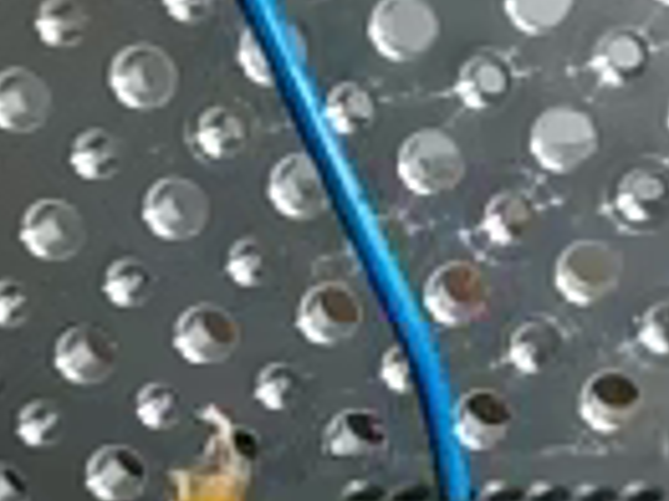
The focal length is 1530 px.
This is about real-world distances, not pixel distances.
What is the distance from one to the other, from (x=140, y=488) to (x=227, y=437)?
0.02m

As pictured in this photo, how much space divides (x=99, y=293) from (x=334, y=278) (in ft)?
0.12

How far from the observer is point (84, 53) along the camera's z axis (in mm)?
234

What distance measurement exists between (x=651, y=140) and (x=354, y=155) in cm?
4.3

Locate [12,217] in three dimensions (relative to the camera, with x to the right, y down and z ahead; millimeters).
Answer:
(-49, -5, 242)

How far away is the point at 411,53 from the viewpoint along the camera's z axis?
0.22m

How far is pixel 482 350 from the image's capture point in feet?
0.75

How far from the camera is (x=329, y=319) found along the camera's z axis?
0.775 feet

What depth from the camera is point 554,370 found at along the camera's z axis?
0.746 feet

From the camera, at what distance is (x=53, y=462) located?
0.25 meters

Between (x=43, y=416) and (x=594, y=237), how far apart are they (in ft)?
0.31

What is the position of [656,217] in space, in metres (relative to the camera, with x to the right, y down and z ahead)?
(0.046, -0.005, 0.220)

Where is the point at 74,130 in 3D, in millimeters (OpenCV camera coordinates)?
(-39, -18, 237)

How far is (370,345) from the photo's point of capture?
0.23 m

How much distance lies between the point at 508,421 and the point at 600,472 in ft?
0.36

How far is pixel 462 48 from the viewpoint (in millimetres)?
221

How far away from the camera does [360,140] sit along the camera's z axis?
22.7 cm

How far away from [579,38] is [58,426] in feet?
0.34
